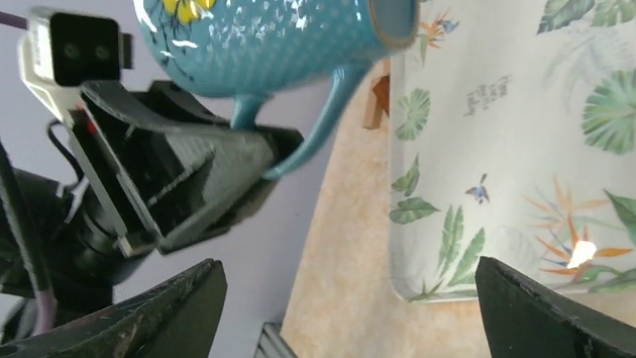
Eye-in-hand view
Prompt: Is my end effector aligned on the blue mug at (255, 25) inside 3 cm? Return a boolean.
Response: False

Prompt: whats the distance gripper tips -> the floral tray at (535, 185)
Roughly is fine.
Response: Approx. 30 cm

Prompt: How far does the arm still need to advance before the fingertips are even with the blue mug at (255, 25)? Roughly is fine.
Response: Approx. 8 cm

